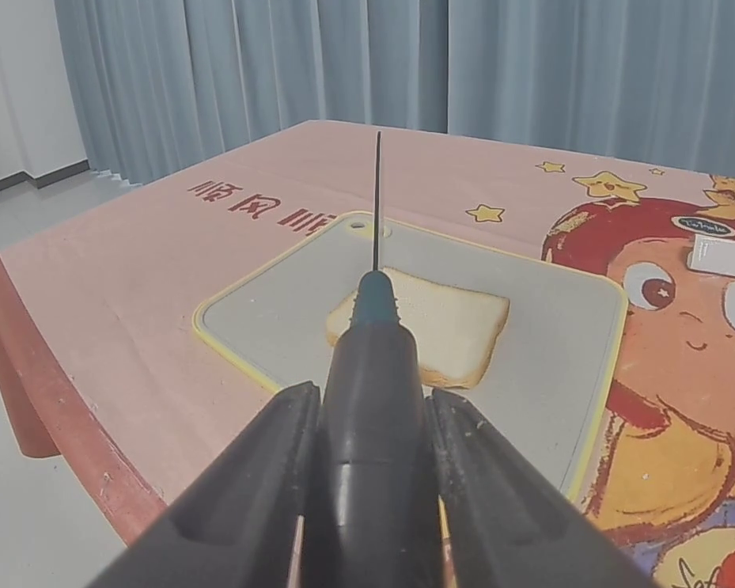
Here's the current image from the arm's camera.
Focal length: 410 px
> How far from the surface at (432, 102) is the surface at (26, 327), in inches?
Looks like 40.7 in.
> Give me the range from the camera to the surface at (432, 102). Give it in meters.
It's about 1.023 m away.
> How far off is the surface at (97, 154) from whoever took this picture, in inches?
The surface at (97, 154) sits about 98.7 in away.
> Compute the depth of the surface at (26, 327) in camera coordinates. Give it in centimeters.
Estimated at 27.4 cm.
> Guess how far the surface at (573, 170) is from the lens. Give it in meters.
0.453 m or so.
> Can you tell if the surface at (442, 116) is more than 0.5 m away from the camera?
Yes.
